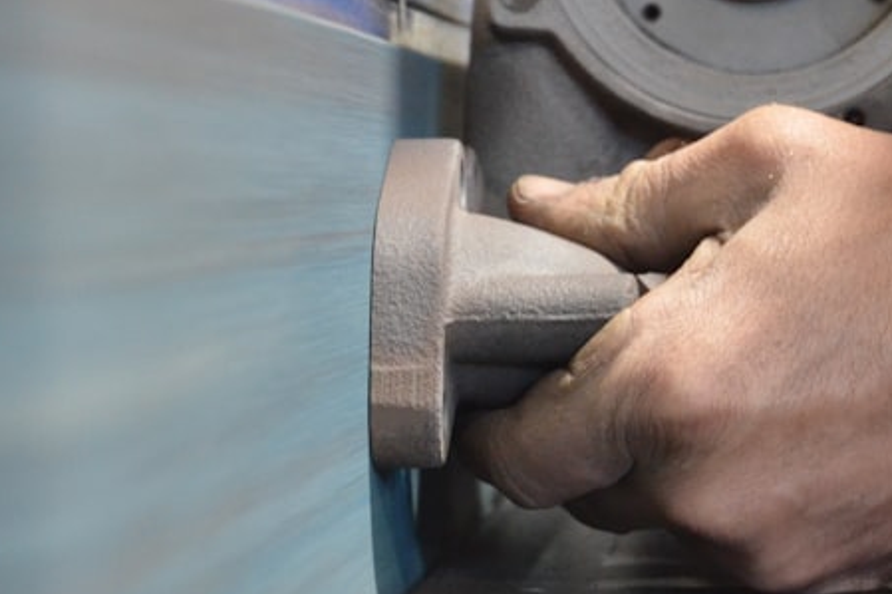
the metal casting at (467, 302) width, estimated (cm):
6.5
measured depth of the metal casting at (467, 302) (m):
0.545
